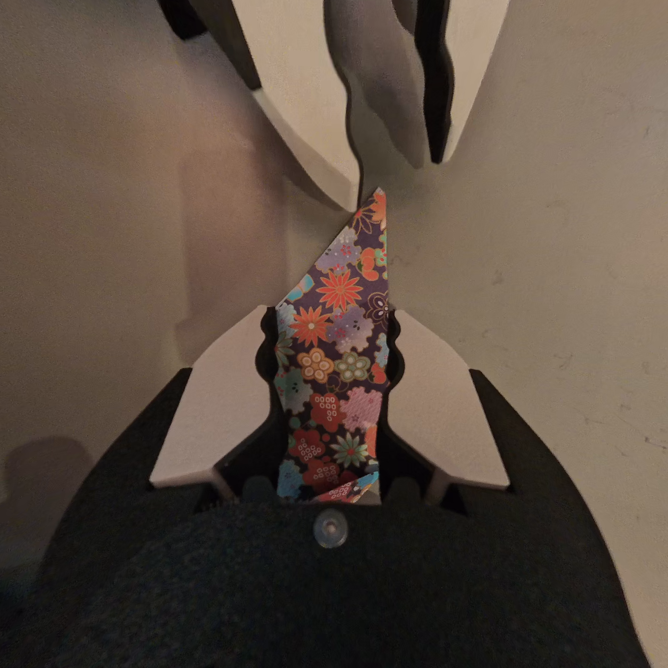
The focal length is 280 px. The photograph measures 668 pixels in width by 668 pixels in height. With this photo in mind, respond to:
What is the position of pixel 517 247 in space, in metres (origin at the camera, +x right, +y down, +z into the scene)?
(0.093, -0.044, 0.143)

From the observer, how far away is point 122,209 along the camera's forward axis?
13.9cm

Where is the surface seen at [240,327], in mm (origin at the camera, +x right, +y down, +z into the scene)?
(-36, -2, 108)

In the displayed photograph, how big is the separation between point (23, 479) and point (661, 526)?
0.35 metres

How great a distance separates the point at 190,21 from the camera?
105 mm

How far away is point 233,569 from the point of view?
1.73 inches

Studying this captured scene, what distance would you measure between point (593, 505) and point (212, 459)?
20.3 cm

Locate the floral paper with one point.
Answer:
(336,343)

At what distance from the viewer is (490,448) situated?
0.07 m

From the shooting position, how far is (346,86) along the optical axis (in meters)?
0.08

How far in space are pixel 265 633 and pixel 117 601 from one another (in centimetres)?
2.2

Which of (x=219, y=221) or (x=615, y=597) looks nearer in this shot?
(x=615, y=597)

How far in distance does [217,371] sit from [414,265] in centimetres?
10.6

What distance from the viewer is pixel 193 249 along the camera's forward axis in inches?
5.56

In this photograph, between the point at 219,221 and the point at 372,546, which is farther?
the point at 219,221

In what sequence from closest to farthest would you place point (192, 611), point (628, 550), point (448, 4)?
1. point (192, 611)
2. point (448, 4)
3. point (628, 550)

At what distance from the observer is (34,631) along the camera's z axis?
0.04 meters

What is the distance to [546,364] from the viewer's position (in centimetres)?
14.7
